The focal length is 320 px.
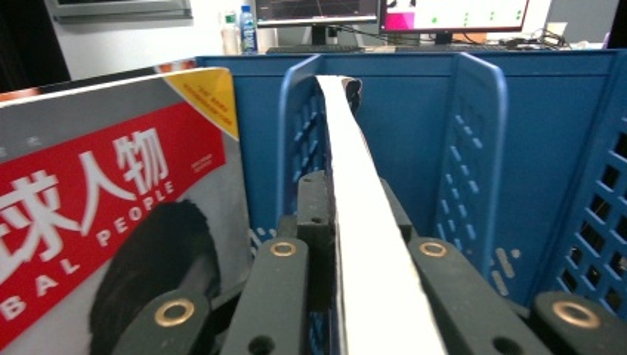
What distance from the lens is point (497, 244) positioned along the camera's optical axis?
0.765 feet

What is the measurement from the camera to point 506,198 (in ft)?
0.703

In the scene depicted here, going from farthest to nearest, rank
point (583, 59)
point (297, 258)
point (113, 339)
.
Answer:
point (583, 59) > point (113, 339) > point (297, 258)

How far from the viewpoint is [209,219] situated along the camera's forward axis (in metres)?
0.213

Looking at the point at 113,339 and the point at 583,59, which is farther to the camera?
the point at 583,59

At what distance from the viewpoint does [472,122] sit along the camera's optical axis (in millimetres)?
152

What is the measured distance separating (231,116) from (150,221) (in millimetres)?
91

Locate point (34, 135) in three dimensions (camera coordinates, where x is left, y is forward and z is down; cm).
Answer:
(9.1, 10.5, -1.4)

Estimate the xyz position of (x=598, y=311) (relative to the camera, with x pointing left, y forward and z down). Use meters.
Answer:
(-0.050, 0.056, 0.023)

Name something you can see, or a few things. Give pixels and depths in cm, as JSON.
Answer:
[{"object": "red-covered magazine", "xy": [111, 200], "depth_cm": 13.4}]

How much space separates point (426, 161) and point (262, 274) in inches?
6.91

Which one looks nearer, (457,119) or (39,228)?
(39,228)

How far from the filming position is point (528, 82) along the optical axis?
7.20 inches

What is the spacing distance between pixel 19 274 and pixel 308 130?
128mm

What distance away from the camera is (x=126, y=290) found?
138 mm

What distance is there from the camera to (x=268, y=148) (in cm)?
23.1

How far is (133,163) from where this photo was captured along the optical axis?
147 mm

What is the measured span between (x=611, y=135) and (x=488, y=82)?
10.3 cm
